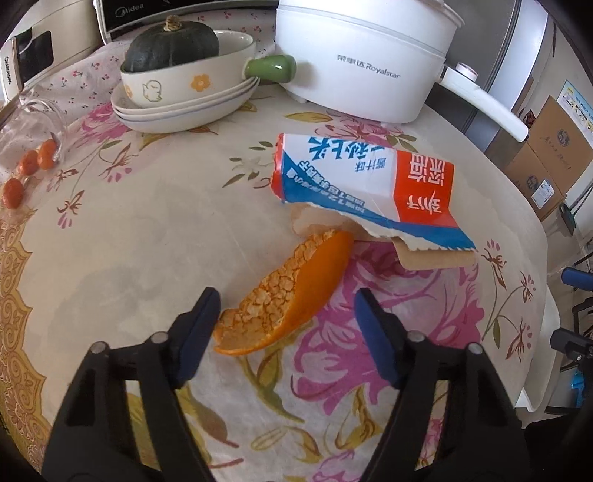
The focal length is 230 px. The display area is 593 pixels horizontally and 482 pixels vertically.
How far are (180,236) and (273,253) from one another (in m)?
0.06

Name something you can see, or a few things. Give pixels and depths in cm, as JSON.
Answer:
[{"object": "orange peel", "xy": [287, 296], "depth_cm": 10.6}]

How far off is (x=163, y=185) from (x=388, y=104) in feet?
0.78

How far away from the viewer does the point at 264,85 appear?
0.26 m

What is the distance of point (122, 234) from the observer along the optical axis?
136 mm

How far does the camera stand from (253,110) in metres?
0.23

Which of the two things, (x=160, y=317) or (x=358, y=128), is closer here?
(x=160, y=317)

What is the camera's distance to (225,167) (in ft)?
0.58

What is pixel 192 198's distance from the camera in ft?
0.52

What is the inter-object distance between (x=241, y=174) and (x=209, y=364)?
13.6 cm

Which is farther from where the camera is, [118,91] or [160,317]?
[118,91]

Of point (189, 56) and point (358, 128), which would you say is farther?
point (358, 128)

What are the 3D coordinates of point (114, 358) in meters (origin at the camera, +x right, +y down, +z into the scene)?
(-0.066, 0.048, 0.059)

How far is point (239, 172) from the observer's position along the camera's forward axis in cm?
17.4

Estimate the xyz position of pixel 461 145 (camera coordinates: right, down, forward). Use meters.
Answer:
(0.272, -0.136, 0.258)

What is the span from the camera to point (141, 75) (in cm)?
13.0

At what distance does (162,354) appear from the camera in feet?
0.21

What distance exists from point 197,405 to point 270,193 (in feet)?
0.48
